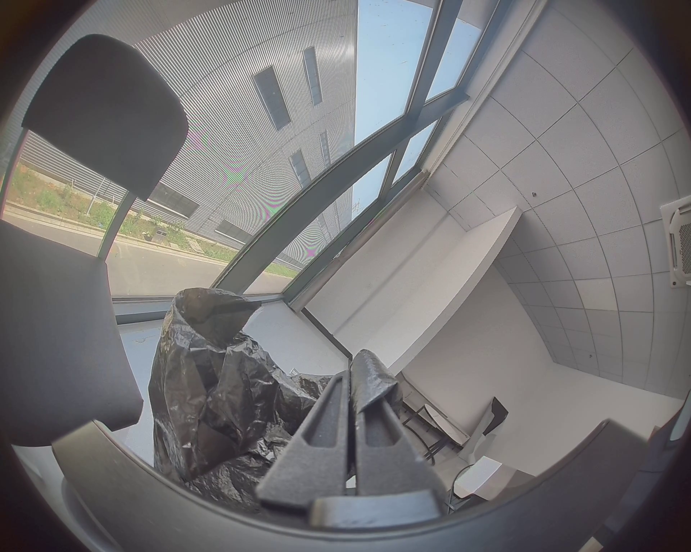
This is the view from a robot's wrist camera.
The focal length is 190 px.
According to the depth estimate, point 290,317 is 2.30 m from the camera.
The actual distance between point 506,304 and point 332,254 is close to 3.18 m.
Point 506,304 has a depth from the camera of 2.67 m.
